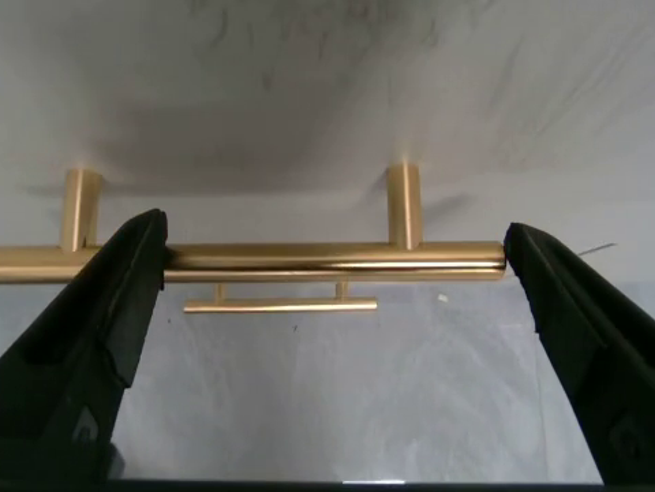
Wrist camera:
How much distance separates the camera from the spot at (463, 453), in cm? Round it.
51 cm from the camera.
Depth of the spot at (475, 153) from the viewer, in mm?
Close to 189 mm.
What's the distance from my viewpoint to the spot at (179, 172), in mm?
About 199 mm.
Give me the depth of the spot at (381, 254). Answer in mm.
It's roughly 167 mm from the lens.
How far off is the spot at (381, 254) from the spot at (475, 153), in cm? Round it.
Approximately 6 cm.
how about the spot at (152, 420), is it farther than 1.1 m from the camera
no
